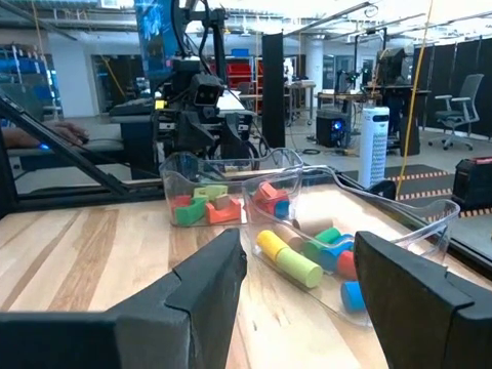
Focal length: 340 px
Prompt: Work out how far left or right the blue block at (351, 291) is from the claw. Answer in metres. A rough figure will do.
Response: For the fingers to line up with the blue block at (351, 291), the hand should shift 0.08 m right.

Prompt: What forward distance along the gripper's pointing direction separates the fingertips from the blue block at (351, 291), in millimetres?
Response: Ignoring sideways offset, the blue block at (351, 291) is ahead of the fingertips along the gripper's axis by 204 mm.

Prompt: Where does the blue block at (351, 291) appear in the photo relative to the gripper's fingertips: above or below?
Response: In the photo, the blue block at (351, 291) is below the gripper's fingertips.

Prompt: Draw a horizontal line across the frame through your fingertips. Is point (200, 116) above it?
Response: Yes.

